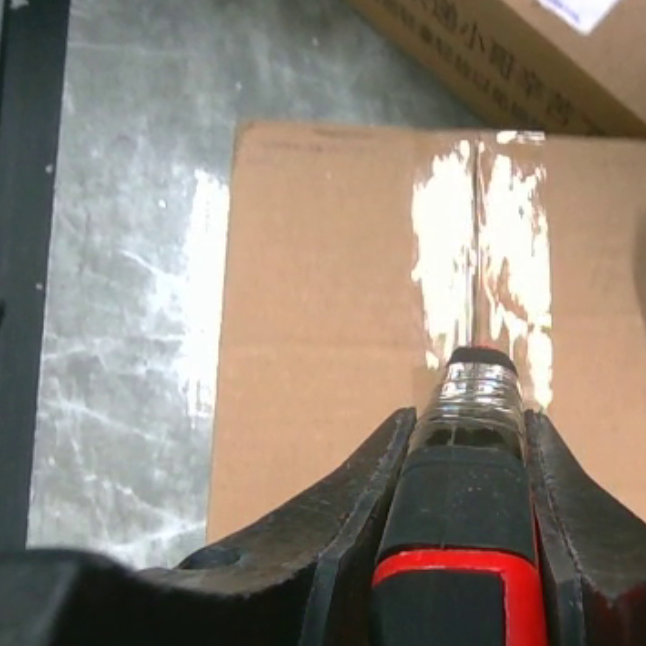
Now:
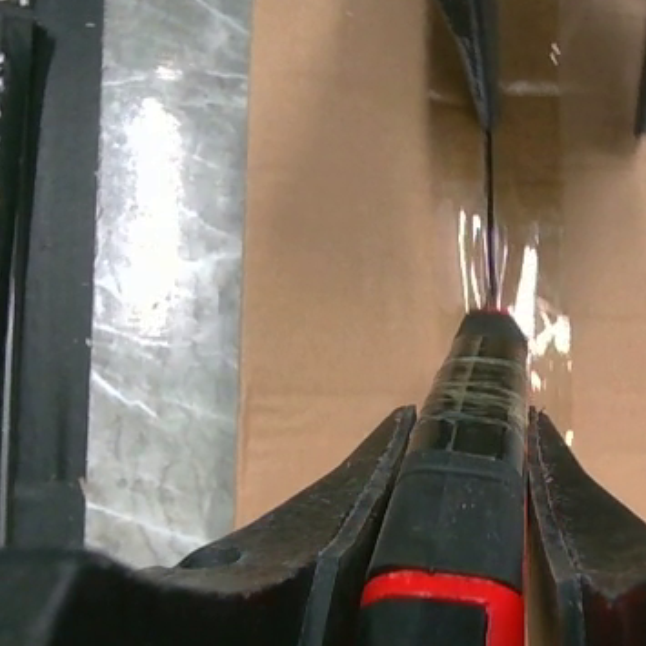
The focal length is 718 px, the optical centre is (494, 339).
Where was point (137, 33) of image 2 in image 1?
[78, 302]
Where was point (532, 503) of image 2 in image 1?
on the gripper
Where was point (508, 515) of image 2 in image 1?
on the gripper
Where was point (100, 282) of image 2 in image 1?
hidden
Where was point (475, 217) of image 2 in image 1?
hidden
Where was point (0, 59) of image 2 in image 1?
out of view
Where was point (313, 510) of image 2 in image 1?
on the gripper
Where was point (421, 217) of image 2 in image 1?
hidden
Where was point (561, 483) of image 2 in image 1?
on the gripper
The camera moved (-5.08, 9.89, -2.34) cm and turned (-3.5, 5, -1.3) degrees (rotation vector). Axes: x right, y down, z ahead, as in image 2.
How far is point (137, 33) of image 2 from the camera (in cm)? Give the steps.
Match in image 1: (78, 302)
Lens distortion: small
Without the rotation = (78, 302) rotated by (3.5, -5, 1.3) degrees = (-12, 244)
Shift in y = 244 − 33 = 211 px
Pixels from centre = 244 − 339 = -95 px
Depth = (focal length × move down − pixels from centre × move ahead) / shift = (718 × 9.89 − (-95) × (-2.34)) / 211 = (7101.02 − 222.3) / 211 = 6878.72 / 211 = 32.6 cm
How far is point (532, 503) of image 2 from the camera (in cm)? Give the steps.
Match in image 1: it moves with the camera, so can't triangulate
Depth ≈ 9.8 cm
